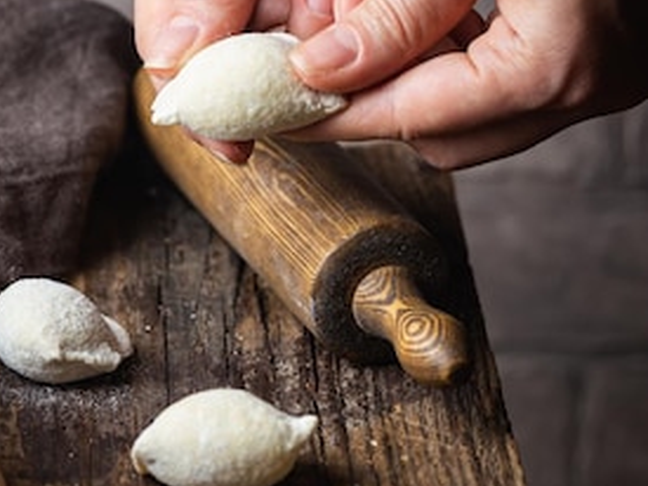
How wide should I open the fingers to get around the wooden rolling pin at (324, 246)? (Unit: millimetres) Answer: Looks like 51 millimetres.
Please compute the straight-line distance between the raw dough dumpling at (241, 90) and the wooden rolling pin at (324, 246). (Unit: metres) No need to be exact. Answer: Estimated: 0.06 metres.
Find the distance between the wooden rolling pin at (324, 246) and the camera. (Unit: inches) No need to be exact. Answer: 37 inches.
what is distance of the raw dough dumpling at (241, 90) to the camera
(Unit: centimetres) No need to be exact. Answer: 91 centimetres.
